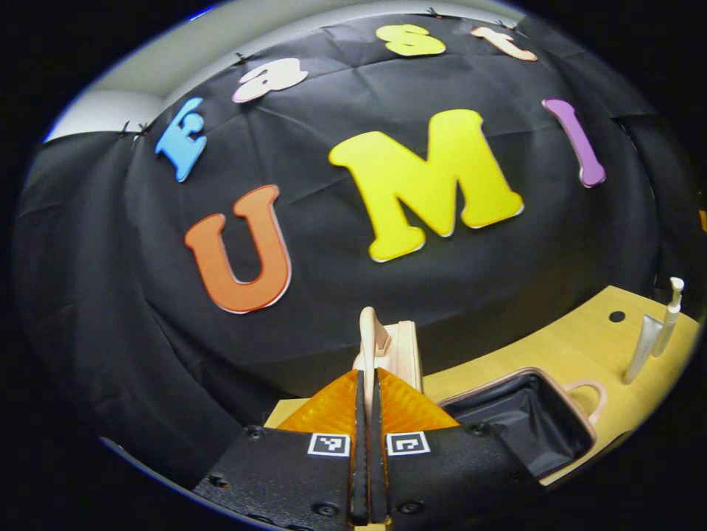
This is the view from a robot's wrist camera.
From the camera's viewpoint, the closer of the surface at (463,343) and the surface at (353,442) is the surface at (353,442).
Between the surface at (438,160) and the surface at (254,372), the one closer to the camera is the surface at (438,160).
The camera sees the surface at (268,112) at a depth of 39.5cm.
As the crow flies, the surface at (254,372) to the surface at (268,112) is 73.3cm.
As for the surface at (266,273) and the surface at (361,407), the farther away is the surface at (266,273).
